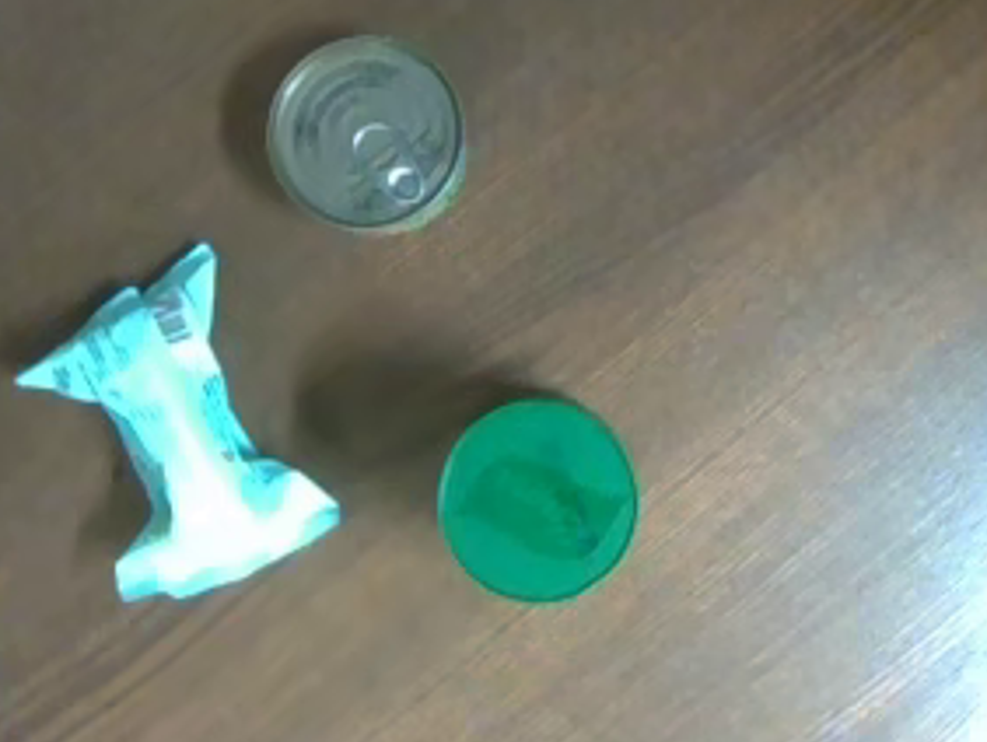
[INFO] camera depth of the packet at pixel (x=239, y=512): 41.2cm
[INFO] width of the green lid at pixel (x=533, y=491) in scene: 6.3cm
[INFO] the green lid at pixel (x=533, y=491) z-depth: 37.0cm
